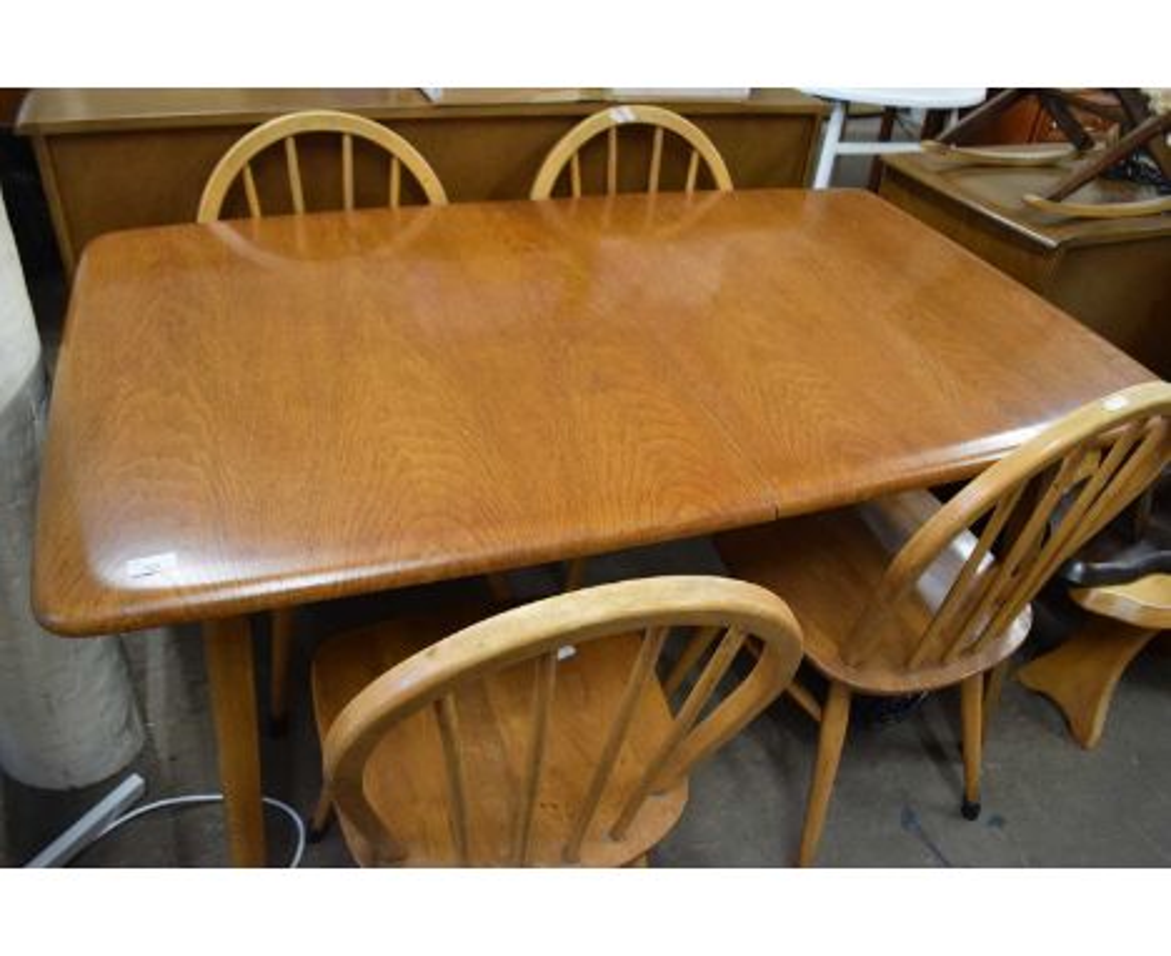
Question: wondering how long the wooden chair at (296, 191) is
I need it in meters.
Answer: 0.87

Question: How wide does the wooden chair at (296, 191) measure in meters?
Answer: 0.35

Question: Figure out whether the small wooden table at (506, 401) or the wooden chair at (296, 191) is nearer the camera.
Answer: small wooden table

